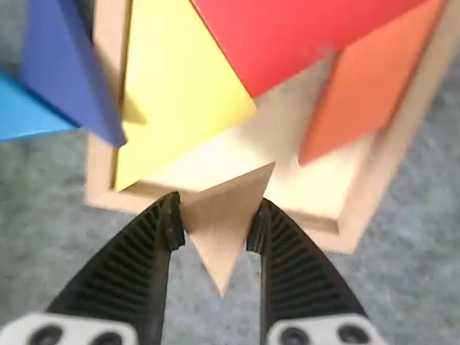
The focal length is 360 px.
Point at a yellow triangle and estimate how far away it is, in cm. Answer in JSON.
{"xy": [175, 95], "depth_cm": 13.8}
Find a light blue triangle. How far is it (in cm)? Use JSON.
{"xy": [10, 106], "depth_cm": 14.1}
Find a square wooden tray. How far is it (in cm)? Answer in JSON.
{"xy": [392, 160], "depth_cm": 14.7}
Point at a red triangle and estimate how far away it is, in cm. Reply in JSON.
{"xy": [292, 14], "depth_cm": 12.3}
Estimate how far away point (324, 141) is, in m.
0.143
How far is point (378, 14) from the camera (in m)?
0.122
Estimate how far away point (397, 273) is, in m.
0.188
